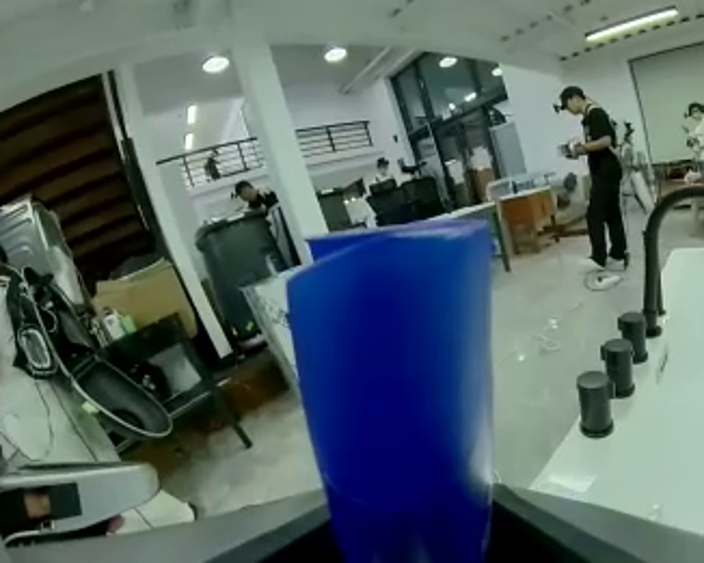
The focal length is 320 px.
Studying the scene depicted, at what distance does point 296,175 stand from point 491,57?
333.6cm

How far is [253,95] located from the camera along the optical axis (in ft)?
7.748

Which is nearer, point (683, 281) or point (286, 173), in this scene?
point (683, 281)

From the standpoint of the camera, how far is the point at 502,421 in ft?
3.771

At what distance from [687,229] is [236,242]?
4.622 metres

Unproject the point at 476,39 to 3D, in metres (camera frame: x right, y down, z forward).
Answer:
(1.336, -3.046, 3.466)

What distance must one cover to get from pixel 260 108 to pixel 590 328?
2.654 meters

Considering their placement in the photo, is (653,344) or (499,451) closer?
(653,344)

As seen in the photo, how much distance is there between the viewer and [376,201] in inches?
156.67

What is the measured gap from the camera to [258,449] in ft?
5.559

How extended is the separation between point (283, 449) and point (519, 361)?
1.341 m

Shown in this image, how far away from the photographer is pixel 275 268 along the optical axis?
2255 millimetres

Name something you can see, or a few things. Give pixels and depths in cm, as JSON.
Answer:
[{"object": "blue bottle", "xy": [391, 417], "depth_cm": 6.2}]

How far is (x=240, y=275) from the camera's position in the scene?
8.283 ft

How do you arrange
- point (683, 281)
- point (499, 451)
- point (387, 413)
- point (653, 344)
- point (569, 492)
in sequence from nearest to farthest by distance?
point (387, 413) → point (569, 492) → point (653, 344) → point (683, 281) → point (499, 451)

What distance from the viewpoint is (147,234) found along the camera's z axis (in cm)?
359.7

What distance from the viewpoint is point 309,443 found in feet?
5.171

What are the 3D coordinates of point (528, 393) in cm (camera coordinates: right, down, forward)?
(77.2, 49.3, 124.8)
